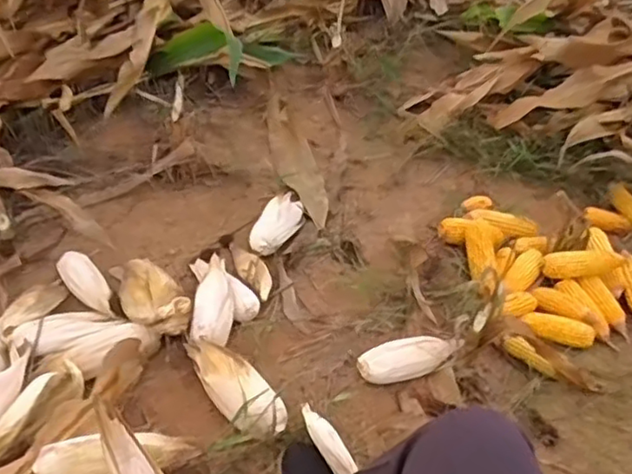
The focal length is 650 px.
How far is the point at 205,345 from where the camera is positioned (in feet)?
3.49

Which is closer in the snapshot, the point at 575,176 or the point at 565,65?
the point at 575,176

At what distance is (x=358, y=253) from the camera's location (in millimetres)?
1315

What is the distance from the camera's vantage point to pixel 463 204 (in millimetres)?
1477

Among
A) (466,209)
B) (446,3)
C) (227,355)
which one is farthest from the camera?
(446,3)

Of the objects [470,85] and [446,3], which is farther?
[446,3]

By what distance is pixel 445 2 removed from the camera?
2252 millimetres

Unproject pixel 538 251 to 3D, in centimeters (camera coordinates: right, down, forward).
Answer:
(47.7, 3.1, 138.4)

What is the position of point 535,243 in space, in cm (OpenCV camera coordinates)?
(47.1, 1.4, 138.9)

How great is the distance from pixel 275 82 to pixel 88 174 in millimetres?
679

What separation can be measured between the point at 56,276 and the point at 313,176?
63.3cm

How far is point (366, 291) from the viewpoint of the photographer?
1243mm

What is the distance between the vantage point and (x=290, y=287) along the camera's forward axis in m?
1.25

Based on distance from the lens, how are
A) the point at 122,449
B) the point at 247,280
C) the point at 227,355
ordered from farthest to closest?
1. the point at 247,280
2. the point at 227,355
3. the point at 122,449

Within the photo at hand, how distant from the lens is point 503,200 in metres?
1.60

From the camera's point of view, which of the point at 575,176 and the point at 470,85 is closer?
the point at 575,176

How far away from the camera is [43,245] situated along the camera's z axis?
1306 mm

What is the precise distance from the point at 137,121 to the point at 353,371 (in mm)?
887

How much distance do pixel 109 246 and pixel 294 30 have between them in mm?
990

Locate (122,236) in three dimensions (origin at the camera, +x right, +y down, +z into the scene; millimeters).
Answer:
(-398, -1, 1330)

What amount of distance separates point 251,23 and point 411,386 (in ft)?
4.27

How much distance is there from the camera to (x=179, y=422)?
1029mm

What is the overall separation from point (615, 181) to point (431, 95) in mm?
535
